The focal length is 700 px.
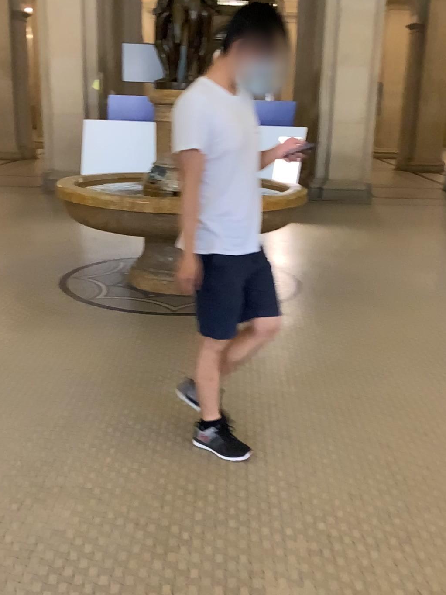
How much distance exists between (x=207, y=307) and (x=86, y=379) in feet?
4.13

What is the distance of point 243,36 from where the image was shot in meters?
2.47

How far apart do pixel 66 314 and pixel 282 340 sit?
58.3 inches

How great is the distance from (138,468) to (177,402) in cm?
67

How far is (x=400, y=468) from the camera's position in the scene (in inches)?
112

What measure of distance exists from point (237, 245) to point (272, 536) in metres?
1.06

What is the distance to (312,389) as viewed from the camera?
11.9ft

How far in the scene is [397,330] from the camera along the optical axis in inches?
178

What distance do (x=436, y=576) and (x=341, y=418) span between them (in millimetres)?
1151

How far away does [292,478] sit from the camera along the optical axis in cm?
276

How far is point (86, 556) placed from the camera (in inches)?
88.5

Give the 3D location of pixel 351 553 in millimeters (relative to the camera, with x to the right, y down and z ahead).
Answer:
(426, 848, 2290)

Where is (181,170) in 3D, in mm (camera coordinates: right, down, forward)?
(-144, -441, 2441)

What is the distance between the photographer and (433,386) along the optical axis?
12.1ft

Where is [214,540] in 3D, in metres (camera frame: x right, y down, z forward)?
(-0.03, 0.82, 2.35)

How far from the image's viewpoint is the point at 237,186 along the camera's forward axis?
8.59 feet

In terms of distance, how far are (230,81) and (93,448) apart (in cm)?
159

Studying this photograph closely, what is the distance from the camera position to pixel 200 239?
8.58 feet
